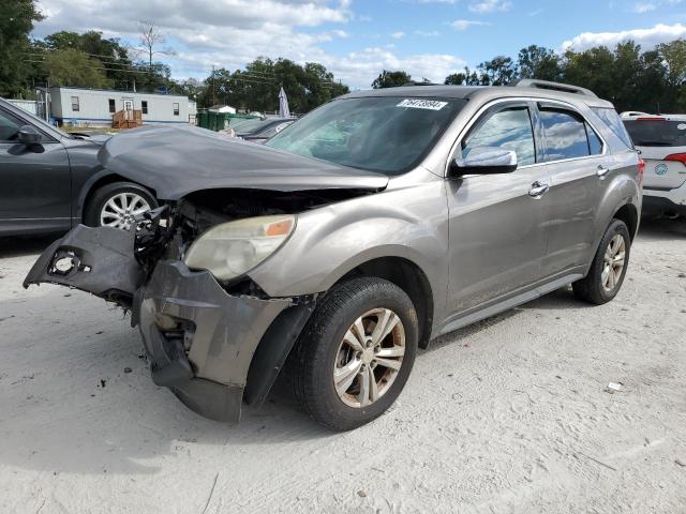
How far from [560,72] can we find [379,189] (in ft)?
226

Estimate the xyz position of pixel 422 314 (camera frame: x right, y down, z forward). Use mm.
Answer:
(454, 326, 3258)

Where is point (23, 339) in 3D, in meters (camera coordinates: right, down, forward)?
(-2.18, 0.57, 3.91)

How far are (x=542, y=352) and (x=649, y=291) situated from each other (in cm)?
224

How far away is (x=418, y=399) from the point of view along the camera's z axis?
329 centimetres

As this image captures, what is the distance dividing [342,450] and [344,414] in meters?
0.17

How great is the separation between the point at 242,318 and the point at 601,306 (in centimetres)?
377

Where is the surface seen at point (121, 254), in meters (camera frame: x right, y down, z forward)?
(-1.24, -0.02, 3.22)

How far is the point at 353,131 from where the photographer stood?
3.70 meters

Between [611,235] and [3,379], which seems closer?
[3,379]

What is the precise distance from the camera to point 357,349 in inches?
110

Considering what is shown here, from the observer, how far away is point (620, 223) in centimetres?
489

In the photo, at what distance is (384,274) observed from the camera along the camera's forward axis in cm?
318

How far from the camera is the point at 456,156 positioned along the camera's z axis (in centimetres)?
330

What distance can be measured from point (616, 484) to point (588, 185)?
8.01 feet

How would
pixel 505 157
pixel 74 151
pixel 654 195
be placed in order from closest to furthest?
pixel 505 157, pixel 74 151, pixel 654 195

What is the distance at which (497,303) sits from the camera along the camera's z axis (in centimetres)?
374

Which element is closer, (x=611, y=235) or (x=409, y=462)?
(x=409, y=462)

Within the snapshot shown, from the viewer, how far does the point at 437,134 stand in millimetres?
3320

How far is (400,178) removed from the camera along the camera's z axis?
3.02 metres

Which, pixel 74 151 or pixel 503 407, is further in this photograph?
pixel 74 151

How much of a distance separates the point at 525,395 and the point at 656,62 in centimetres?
6119

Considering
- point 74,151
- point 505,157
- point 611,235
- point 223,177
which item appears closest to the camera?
point 223,177
